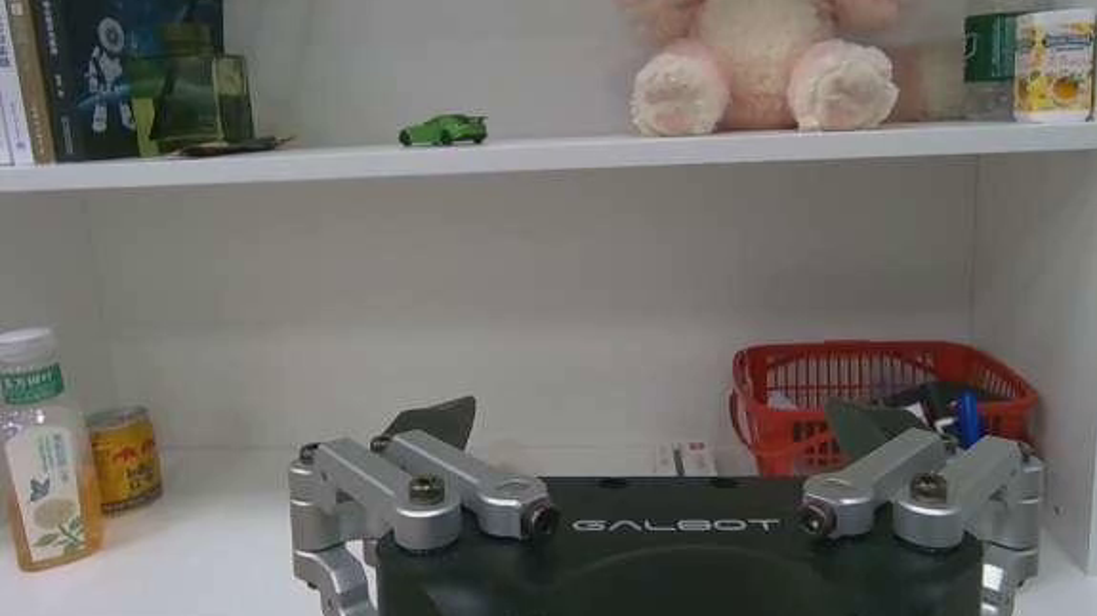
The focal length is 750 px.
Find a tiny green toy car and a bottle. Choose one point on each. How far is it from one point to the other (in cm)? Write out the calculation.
Tiny green toy car: pixel (441, 128), depth ≈ 60.2 cm
Bottle: pixel (37, 449), depth ≈ 62.4 cm
Gap in the image plane ≈ 43.6 cm
Depth gap = 62.4 - 60.2 = 2.2 cm
Straight-line distance = √(gap in the image plane² + depth gap²) = √(43.6² + 2.2²) = 43.7 cm
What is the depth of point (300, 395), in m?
0.849
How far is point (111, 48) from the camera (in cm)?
65.0
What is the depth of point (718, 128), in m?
0.637
